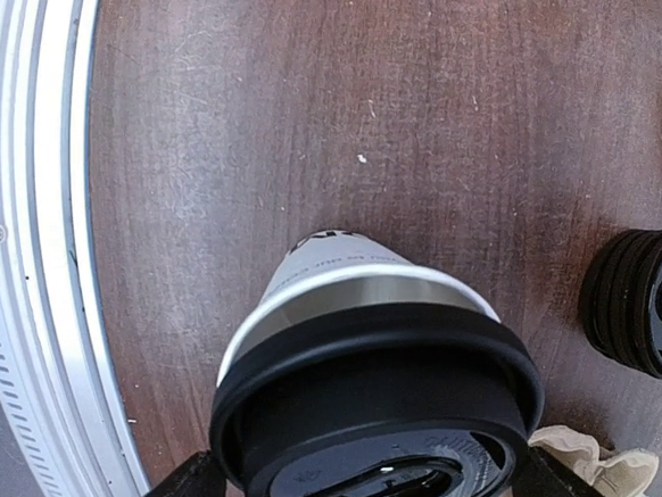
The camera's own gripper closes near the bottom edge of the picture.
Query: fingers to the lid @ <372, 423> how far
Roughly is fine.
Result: 0.04 meters
